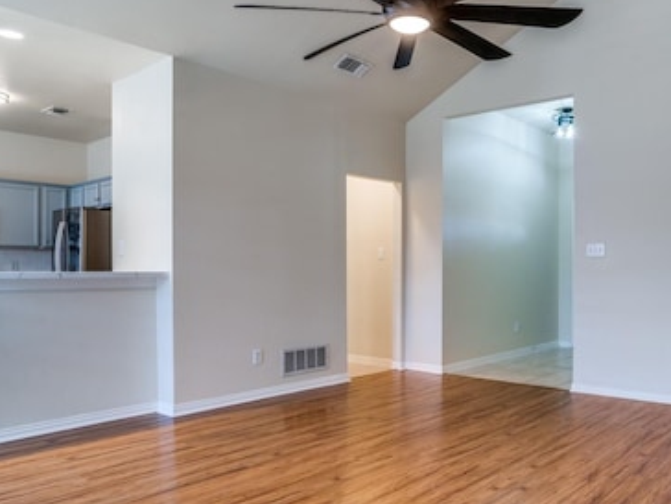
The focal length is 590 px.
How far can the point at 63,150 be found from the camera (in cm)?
781

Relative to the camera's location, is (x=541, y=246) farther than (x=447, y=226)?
Yes

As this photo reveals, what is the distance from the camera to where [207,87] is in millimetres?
4988

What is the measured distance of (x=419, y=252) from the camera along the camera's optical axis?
21.3ft

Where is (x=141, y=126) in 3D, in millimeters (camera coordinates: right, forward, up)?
(-1542, 5085, 1005)

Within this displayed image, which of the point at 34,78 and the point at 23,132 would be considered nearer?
the point at 34,78

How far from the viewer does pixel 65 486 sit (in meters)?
3.25

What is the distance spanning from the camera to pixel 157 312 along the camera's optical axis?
4.89 m

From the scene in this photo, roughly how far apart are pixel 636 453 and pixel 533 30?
12.8 feet

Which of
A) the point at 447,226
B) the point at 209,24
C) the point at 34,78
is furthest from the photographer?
the point at 447,226

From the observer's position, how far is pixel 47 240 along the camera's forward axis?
7.44 meters

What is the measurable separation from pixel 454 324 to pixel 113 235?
3498 millimetres

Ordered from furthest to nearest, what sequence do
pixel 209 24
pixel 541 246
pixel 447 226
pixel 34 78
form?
pixel 541 246 > pixel 447 226 > pixel 34 78 > pixel 209 24

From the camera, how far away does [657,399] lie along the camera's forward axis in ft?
15.4

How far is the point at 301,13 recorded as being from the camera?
4.55 metres

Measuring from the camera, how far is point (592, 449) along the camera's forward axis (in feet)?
11.6

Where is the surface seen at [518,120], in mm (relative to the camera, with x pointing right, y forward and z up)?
(2358, 7410, 1667)

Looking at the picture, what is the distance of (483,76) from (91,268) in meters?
4.31

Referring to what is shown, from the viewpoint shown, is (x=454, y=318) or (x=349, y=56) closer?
(x=349, y=56)

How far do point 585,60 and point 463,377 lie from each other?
329 centimetres

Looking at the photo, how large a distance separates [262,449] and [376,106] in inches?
148

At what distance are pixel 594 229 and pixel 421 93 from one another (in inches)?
90.5

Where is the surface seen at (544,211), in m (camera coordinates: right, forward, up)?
(2.93, 8.00, 0.56)
